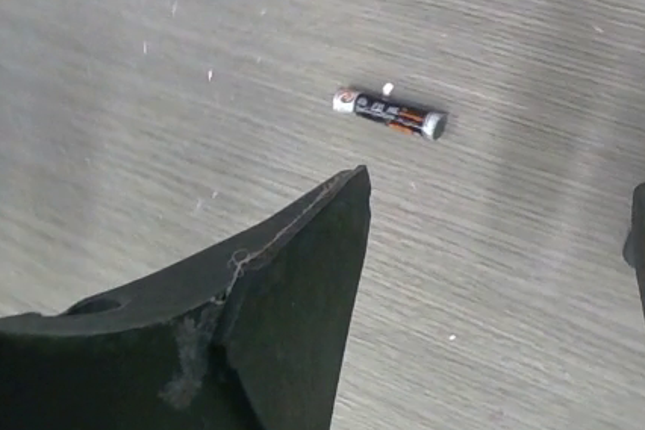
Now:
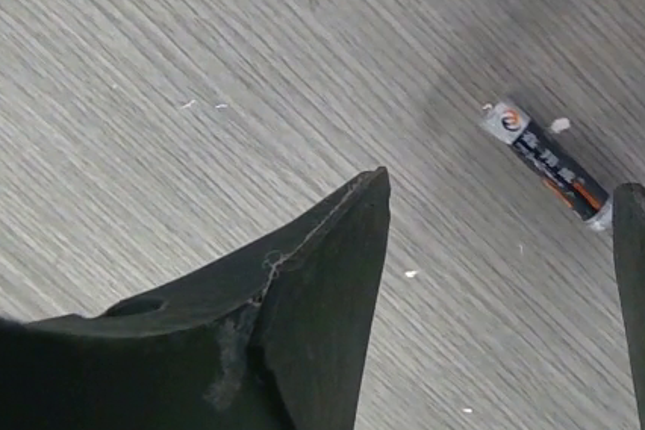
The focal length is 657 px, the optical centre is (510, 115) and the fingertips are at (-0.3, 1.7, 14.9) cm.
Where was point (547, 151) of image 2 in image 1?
[375, 103]
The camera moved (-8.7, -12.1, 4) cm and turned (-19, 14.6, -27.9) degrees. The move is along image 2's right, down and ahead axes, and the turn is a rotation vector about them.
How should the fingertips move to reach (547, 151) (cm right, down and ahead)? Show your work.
Match in image 1: (375, 103)
Lens distortion: small
Without the rotation = (375, 103) rotated by (19, -14.6, 27.9) degrees = (257, -249)
Disparity in y = -249 − 151 = -400 px
Pixels from centre = -249 − 115 = -364 px
Depth = (focal length × move down − pixels from centre × move ahead) / disparity = (657 × (-12.1) − (-364) × 4) / (-400) = (-7949.7 − (-1456)) / (-400) = -6493.7 / (-400) = 16.2 cm
Right of the camera = (x − centre x) × depth / focal length = (547 − 510) × 16.2 / 657 = 0.9 cm
Down from the camera = (y − centre y) × depth / focal length = (151 − 115) × 16.2 / 657 = 0.9 cm
From the fingertips = (right, down, depth) − fingertips = (0.9, 0.9, 16.2) − (-0.3, 1.7, 14.9) = (1.2, -0.8, 1.3) cm
Between the fingers? maybe
